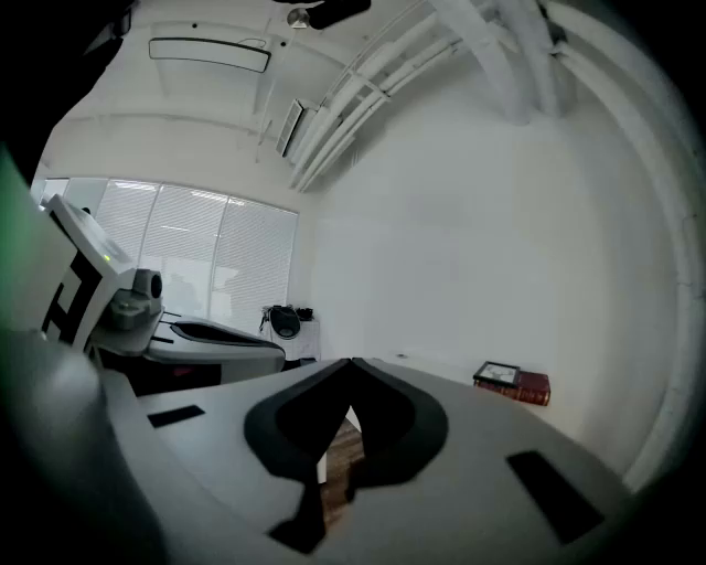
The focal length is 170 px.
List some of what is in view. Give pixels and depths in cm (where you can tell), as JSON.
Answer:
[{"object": "pale bench", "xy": [441, 365], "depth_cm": 71.7}, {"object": "red book", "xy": [521, 384]}, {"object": "bag", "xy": [286, 321], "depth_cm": 167.8}]

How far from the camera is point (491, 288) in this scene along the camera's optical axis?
610 millimetres

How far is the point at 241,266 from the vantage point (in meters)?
2.04

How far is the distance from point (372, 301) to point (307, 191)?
7.663 feet

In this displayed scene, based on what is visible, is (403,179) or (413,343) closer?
(413,343)

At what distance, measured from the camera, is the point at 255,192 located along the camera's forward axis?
2161 millimetres

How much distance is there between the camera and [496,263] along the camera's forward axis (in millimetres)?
598

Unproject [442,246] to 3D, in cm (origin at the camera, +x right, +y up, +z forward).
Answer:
(48.2, 17.6, 83.1)

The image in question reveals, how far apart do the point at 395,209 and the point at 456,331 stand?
2.990 feet

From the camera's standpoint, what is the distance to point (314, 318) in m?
2.10

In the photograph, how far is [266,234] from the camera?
225.3cm

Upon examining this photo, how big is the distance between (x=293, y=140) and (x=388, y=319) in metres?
2.33

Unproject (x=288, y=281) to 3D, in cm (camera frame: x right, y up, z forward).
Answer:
(-96.0, -4.2, 235.7)

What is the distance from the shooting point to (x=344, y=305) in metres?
1.56

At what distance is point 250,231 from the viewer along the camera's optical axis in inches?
84.05

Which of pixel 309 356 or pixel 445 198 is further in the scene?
pixel 309 356

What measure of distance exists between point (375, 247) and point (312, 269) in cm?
131.6

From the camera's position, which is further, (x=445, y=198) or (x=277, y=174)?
(x=277, y=174)
